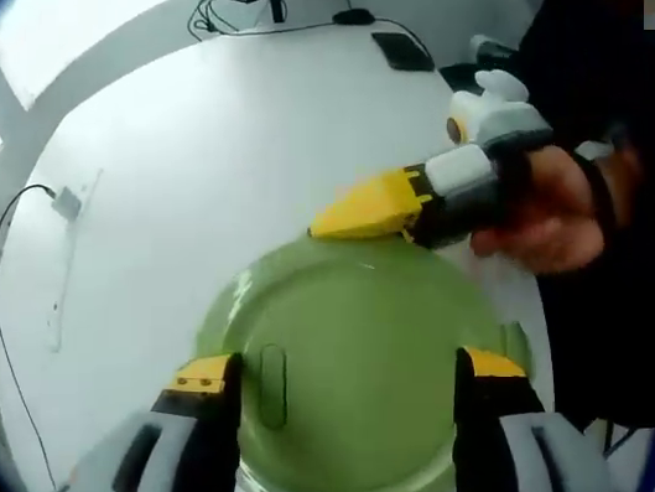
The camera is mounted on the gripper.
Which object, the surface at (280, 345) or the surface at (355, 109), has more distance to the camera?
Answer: the surface at (355, 109)
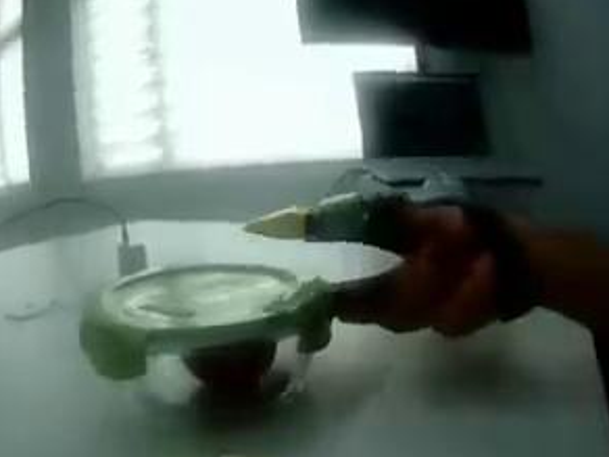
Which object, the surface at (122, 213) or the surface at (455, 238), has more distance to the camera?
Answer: the surface at (122, 213)
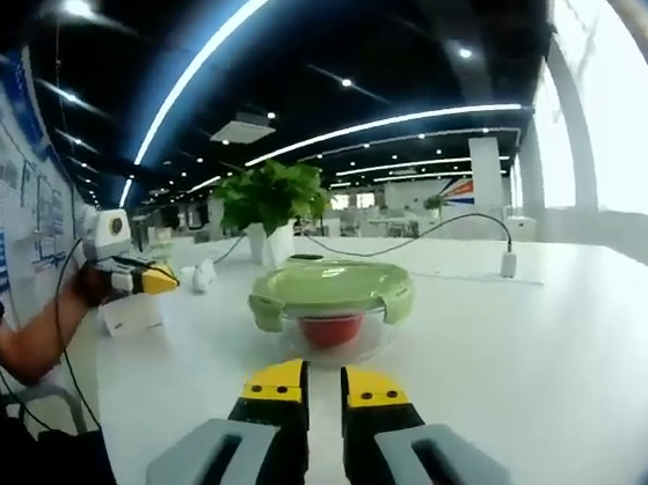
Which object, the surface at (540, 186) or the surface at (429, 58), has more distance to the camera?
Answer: the surface at (540, 186)
